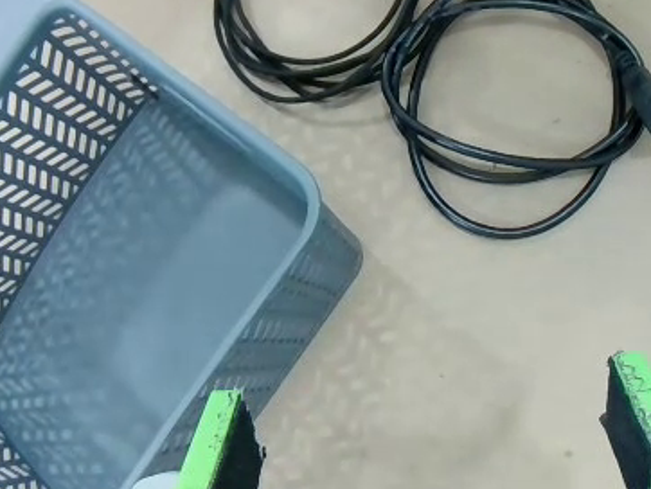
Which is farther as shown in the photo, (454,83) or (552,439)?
(454,83)

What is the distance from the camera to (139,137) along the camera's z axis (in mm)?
451

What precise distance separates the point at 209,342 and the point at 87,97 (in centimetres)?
18.0

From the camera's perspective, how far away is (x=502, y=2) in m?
0.364

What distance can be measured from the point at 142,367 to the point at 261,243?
119 mm

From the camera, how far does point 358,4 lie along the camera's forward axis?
1.387 feet

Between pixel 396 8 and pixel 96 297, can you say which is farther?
pixel 96 297

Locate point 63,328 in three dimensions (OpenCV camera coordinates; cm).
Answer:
(-19.1, 6.3, 44.8)

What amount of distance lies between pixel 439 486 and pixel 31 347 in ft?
1.004

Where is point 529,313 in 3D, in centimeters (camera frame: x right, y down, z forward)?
(11.6, 4.1, 36.0)

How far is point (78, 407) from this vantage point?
43.4 centimetres

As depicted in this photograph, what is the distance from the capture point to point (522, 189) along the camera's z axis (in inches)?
14.63

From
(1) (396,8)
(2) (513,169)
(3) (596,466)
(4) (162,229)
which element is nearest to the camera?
(3) (596,466)

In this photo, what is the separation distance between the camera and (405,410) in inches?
14.67

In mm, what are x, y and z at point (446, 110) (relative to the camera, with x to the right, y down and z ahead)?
(75, -83, 392)

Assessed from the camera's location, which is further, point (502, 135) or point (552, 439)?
point (502, 135)

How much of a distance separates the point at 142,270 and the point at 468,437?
0.238m

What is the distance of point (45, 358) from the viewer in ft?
1.469

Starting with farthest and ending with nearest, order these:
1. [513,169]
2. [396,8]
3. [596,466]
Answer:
[396,8]
[513,169]
[596,466]

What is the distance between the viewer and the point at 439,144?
0.365 meters

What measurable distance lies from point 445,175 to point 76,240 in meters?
0.267

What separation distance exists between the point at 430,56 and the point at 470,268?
0.139 m

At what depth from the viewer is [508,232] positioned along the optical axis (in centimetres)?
36.5
